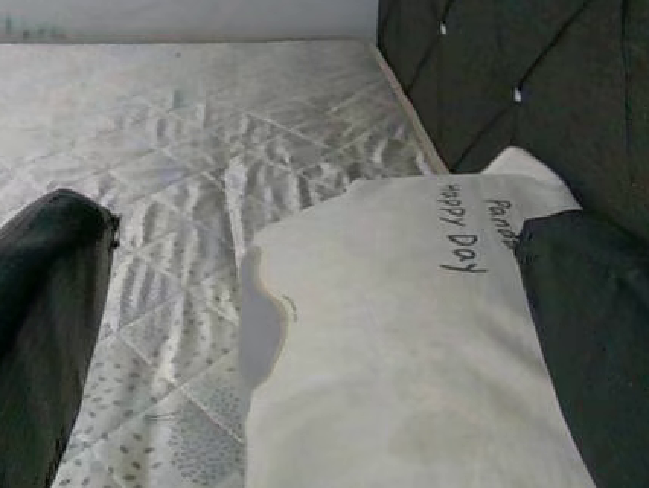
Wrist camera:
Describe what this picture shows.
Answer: A white pillow-like item with "Happy Day" written on it lies on a pale quilted mattress beside a dark tufted headboard, with dark shapes at the left and right edges.
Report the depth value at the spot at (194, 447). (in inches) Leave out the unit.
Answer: 21.4
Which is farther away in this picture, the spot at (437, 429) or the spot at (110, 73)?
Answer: spot at (110, 73)
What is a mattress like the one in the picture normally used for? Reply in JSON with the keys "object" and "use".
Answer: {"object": "mattress", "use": "sleeping or lying on"}
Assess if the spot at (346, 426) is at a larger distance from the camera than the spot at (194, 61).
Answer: No
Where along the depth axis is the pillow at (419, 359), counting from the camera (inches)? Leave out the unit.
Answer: 16.1
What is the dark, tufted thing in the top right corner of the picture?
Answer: A padded headboard
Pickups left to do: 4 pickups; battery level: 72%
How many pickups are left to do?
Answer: 4 pickups
